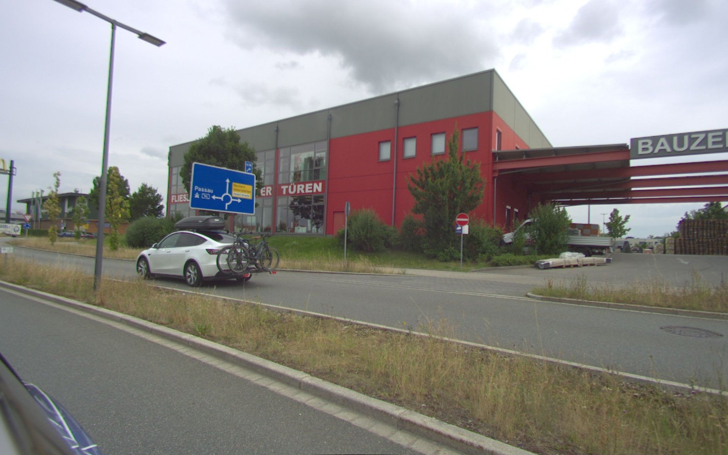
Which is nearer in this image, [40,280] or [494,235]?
[40,280]

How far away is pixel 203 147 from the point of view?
96.3 feet

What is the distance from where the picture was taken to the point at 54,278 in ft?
37.5

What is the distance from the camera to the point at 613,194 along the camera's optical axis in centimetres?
3322

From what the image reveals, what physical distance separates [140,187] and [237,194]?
4375 cm

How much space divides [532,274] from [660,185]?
18422 mm

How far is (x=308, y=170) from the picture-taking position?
35138 mm

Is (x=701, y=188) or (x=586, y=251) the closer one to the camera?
(x=586, y=251)

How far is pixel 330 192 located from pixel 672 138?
22.3 meters

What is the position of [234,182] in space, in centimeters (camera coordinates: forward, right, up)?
(2086, -682, 233)

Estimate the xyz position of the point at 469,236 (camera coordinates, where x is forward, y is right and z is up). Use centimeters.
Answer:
(2005, 591, -51)

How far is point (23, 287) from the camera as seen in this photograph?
9846 millimetres

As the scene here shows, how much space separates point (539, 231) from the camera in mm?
20566

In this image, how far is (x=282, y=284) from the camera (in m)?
11.6

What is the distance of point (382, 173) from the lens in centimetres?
2879

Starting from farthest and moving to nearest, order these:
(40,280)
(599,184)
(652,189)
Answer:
(652,189) → (599,184) → (40,280)

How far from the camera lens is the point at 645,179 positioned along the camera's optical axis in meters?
27.4

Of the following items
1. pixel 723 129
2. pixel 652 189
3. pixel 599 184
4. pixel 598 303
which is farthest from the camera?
pixel 652 189

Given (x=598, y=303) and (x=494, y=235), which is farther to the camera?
(x=494, y=235)

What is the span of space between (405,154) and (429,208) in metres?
9.35

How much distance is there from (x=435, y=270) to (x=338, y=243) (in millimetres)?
10679

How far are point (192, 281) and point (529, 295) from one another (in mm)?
9089

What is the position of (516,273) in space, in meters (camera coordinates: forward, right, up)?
(16.44, 6.86, -1.99)
